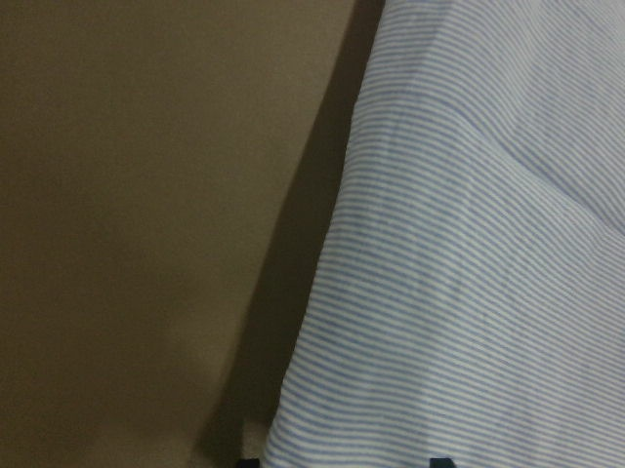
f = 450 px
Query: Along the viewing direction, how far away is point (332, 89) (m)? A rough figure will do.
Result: That's 0.17 m.
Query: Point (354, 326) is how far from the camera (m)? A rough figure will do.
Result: Around 0.16 m.
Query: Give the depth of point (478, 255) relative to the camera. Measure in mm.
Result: That's 180 mm.
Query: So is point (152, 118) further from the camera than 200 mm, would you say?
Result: No.
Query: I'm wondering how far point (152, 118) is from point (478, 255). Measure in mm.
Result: About 131 mm, straight-line.
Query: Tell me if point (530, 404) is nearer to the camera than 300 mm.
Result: Yes.
